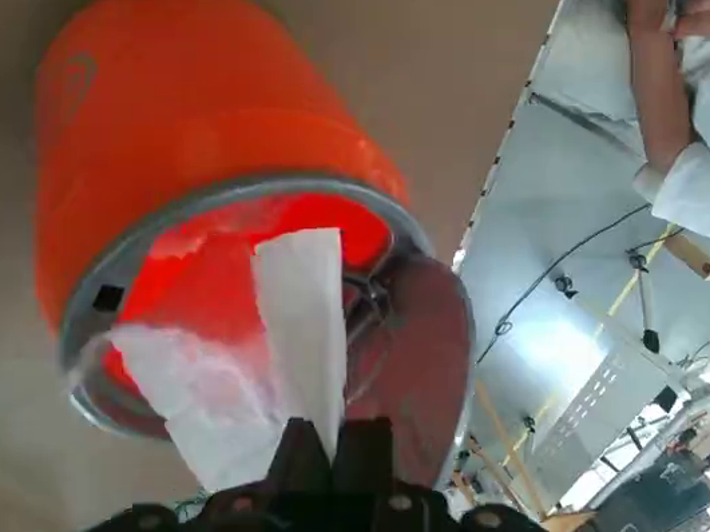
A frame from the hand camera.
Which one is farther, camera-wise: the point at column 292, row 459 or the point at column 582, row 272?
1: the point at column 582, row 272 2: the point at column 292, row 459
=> 1
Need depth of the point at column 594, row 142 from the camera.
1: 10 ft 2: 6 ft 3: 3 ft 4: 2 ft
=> 2
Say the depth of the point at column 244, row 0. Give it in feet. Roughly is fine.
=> 1 ft
